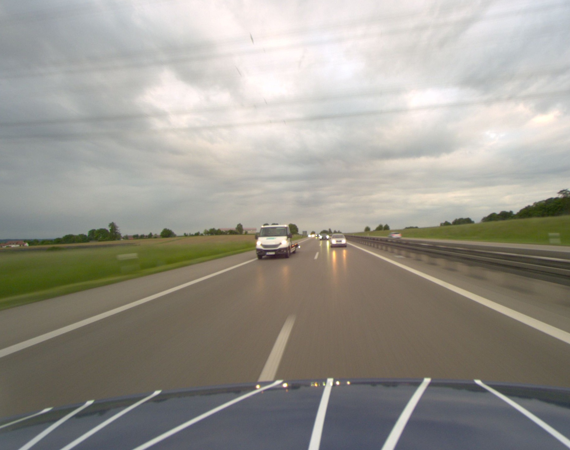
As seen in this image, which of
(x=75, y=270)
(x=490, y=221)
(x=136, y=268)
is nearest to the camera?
(x=75, y=270)

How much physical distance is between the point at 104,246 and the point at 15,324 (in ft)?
61.5

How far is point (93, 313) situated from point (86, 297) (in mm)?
2602

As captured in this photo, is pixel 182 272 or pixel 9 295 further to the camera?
pixel 182 272

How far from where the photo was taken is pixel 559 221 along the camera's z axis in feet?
100.0

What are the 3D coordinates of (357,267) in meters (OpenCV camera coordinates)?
(3.44, 1.97, 12.78)

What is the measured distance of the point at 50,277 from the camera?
1174 centimetres

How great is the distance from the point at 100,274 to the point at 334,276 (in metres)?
10.4

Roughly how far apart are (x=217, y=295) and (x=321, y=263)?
7509mm

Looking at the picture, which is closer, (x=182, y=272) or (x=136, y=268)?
(x=182, y=272)

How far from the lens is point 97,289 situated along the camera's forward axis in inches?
427

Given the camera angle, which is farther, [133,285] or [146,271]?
[146,271]

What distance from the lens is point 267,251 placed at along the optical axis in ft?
59.4

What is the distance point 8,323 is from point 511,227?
47.5 meters

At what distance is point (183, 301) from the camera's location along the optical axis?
798 cm

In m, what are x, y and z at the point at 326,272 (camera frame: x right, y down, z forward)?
(1.81, 1.97, 11.76)

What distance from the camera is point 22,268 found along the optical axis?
527 inches

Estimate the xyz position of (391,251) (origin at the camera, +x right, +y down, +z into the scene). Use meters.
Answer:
(8.81, 2.20, 22.32)

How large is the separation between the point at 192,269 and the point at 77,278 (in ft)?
15.5

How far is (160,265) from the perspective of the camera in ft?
59.1

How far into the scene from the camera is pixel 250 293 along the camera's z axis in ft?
28.0

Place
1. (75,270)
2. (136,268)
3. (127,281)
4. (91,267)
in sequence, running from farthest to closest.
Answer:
(136,268)
(91,267)
(75,270)
(127,281)

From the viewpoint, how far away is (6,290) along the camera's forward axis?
10.6 meters
